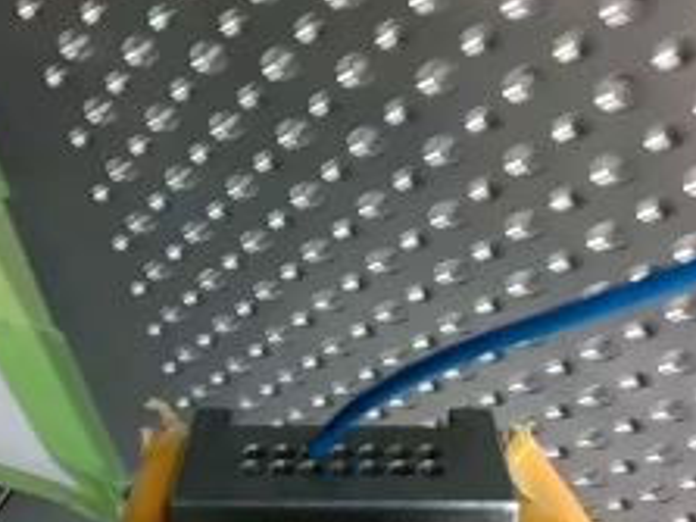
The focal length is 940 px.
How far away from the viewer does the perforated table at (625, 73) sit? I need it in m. about 0.203 metres
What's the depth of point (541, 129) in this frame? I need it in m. about 0.219 metres
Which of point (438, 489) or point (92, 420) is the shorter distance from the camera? point (438, 489)
